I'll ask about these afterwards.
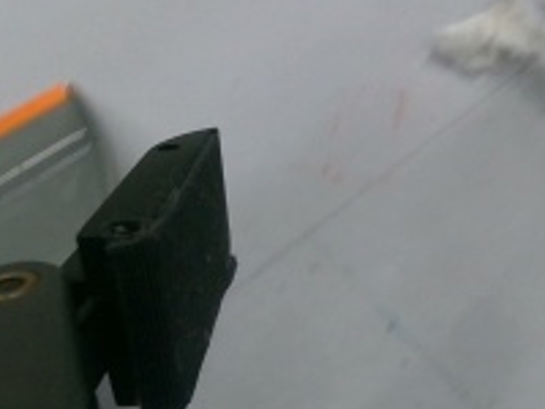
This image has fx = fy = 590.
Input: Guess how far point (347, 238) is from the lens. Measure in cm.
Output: 19
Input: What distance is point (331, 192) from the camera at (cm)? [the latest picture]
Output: 20
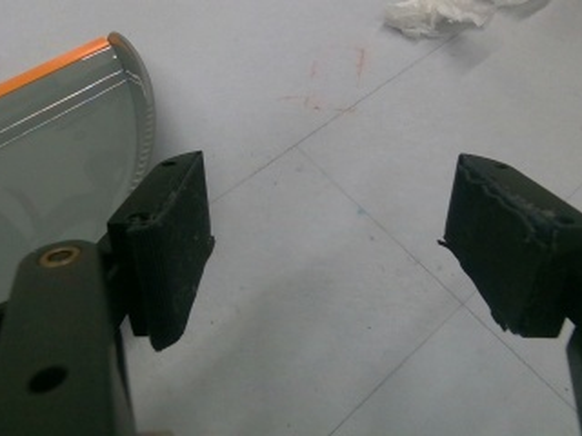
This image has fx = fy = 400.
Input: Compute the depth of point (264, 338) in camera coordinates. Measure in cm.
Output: 14
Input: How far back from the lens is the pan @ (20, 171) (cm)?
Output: 18
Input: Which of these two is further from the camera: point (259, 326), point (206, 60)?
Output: point (206, 60)
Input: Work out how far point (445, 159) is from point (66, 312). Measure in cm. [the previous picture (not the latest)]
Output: 15
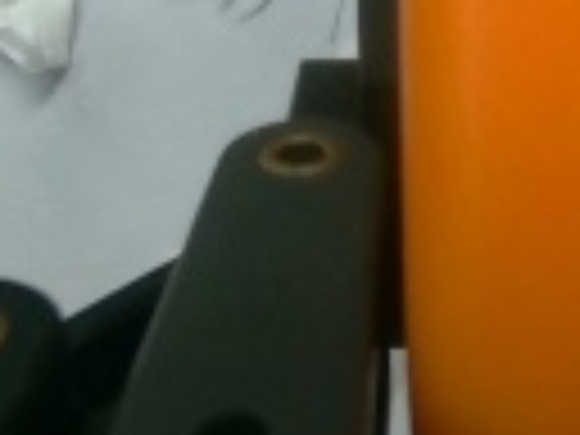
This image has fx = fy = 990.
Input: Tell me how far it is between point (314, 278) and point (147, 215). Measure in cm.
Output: 16
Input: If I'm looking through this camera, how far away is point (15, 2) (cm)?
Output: 24
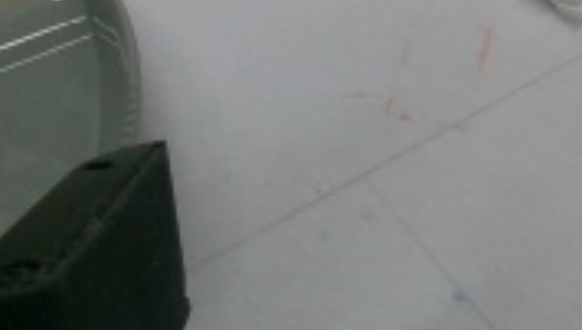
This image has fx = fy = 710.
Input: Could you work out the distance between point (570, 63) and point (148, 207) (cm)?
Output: 16
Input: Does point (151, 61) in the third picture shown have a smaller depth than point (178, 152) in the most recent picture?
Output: no
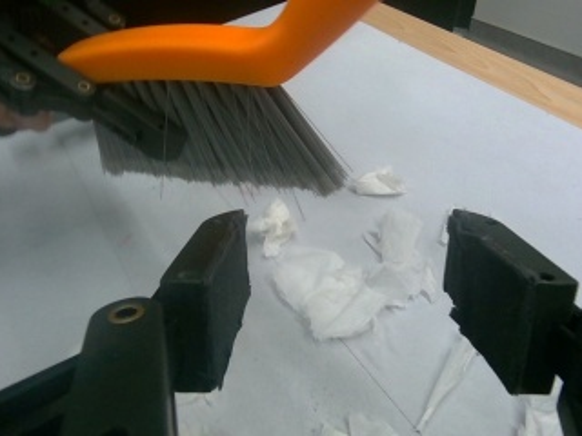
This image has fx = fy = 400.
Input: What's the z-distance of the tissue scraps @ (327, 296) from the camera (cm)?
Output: 25
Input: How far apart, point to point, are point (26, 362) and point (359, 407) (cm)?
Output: 21
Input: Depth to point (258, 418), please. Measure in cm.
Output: 22
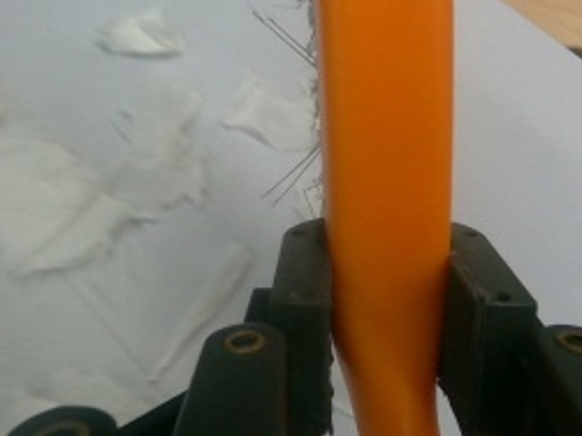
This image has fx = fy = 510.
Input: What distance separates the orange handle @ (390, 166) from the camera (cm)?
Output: 8
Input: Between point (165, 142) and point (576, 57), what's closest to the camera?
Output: point (165, 142)
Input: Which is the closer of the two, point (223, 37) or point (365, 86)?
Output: point (365, 86)
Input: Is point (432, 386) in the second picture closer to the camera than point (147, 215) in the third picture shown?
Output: yes
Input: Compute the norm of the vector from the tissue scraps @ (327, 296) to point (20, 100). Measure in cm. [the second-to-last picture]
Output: 19
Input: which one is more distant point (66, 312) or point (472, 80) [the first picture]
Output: point (472, 80)
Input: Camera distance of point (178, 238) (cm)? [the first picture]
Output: 9
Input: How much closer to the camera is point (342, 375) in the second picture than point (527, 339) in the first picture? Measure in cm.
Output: 3
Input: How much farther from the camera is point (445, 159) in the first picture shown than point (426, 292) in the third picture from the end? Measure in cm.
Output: 3
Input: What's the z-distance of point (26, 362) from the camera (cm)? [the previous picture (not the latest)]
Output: 25
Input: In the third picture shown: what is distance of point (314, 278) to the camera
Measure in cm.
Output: 7
